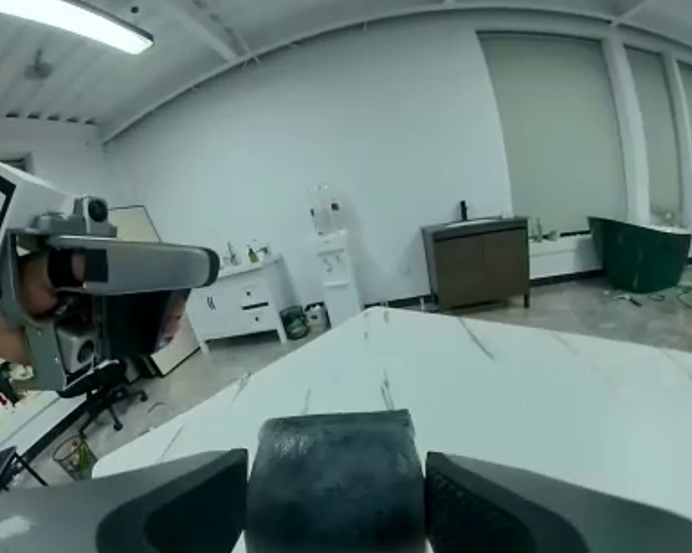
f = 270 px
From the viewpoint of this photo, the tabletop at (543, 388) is 12.3 in away.
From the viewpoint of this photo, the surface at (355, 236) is 108.4 in away.
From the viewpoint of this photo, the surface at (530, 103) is 92.7 in away.
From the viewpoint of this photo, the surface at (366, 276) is 111.7 in away.
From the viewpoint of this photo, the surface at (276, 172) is 105.8 in away.
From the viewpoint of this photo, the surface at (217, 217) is 113.4 in away.
